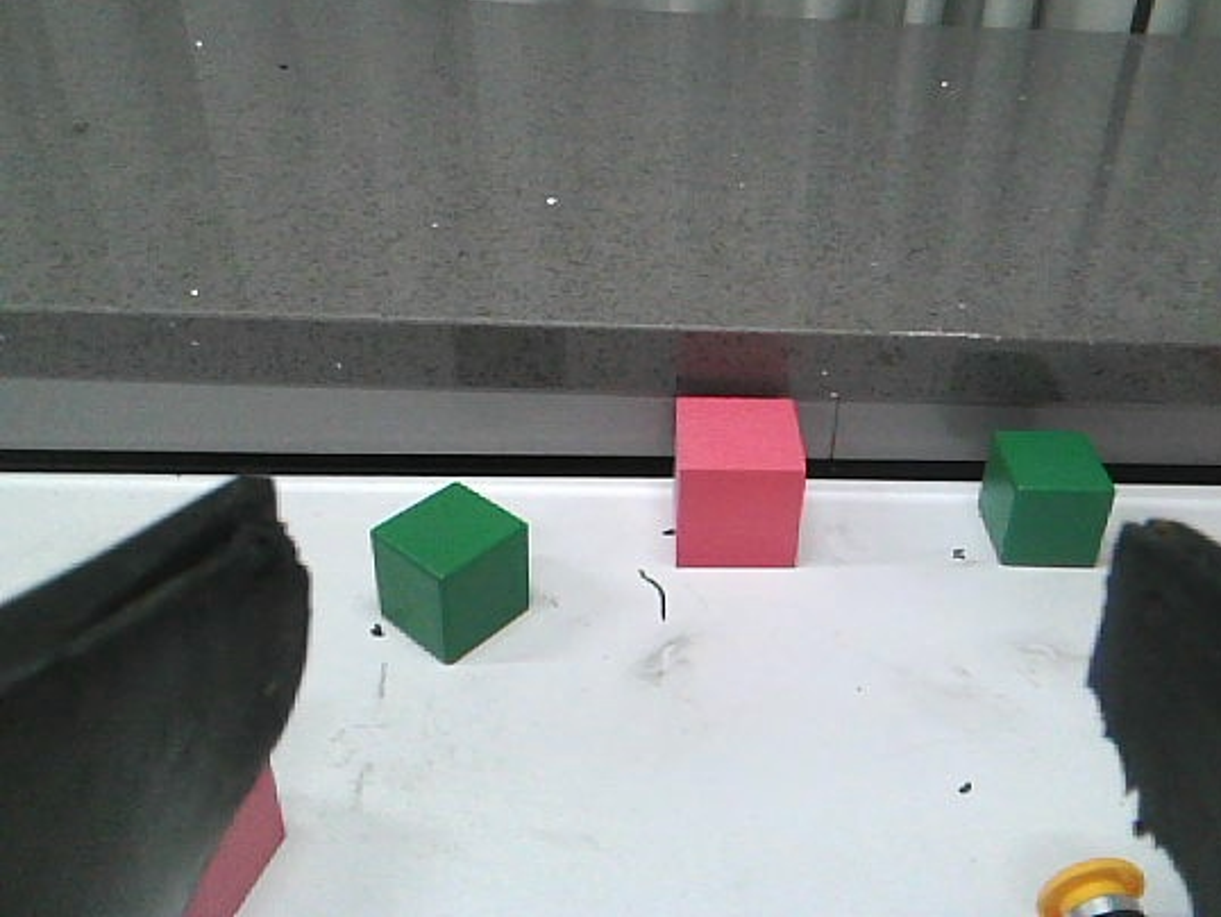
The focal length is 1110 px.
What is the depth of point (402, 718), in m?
0.451
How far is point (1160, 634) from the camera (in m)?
0.090
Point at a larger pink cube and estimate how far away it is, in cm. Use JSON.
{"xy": [738, 446], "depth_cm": 52.3}
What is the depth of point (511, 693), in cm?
46.5
